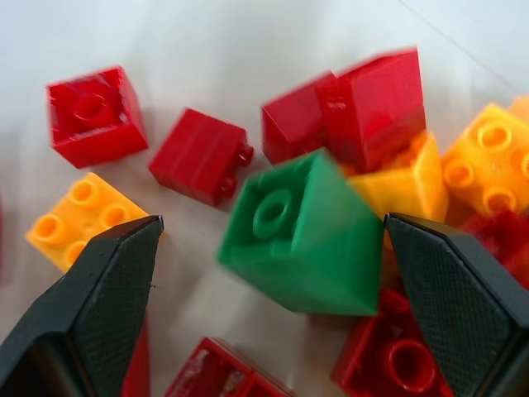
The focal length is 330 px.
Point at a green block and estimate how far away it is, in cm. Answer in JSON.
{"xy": [301, 231], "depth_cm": 7.8}
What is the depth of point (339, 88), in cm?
10.3
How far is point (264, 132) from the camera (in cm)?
13.2
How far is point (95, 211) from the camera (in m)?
0.111
